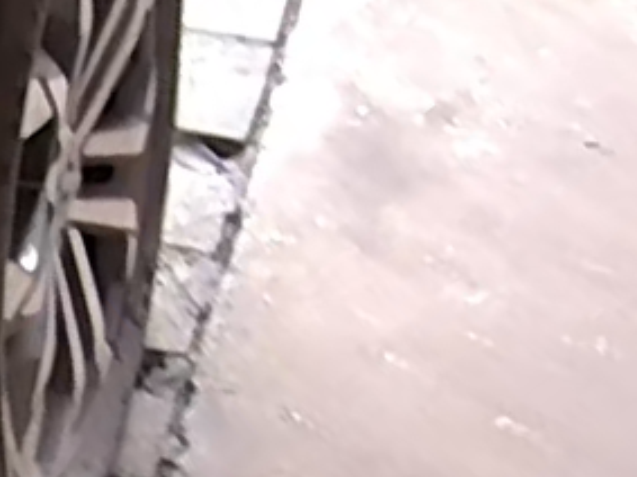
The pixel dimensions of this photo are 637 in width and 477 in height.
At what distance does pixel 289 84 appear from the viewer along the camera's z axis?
1.569m

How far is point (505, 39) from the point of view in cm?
165.7

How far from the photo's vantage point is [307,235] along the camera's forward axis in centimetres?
145.0

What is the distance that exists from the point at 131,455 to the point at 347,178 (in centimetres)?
41.8

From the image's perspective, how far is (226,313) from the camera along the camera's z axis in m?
1.383

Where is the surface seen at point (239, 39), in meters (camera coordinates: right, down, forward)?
(-0.101, -0.253, 1.629)

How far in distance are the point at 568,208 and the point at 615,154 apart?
11.4 centimetres

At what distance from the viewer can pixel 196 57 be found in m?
1.593

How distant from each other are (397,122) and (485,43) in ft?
0.598

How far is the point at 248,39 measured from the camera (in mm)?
1631

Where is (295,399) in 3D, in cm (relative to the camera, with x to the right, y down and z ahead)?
(-2.4, 16.9, 131.8)

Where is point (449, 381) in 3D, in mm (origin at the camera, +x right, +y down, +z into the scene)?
(137, 151, 1330)

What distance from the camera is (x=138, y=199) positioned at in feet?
4.118

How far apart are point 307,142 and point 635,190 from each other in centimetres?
39.3

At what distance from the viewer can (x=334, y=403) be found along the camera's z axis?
1.310m

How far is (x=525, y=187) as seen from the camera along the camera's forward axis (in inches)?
58.38
